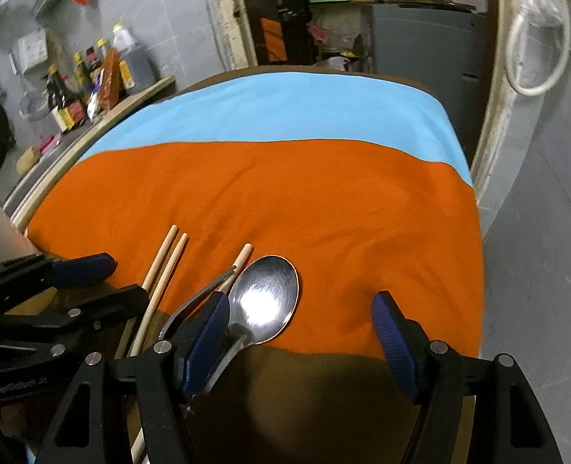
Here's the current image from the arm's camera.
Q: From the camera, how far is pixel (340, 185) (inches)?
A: 6.3 inches, roughly.
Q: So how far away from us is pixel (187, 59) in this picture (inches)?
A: Estimated at 22.7 inches.
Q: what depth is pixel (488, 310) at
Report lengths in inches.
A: Depth: 25.6 inches.
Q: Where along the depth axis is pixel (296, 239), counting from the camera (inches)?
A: Somewhere near 5.5 inches.
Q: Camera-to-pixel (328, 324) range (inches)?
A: Maybe 4.2 inches.
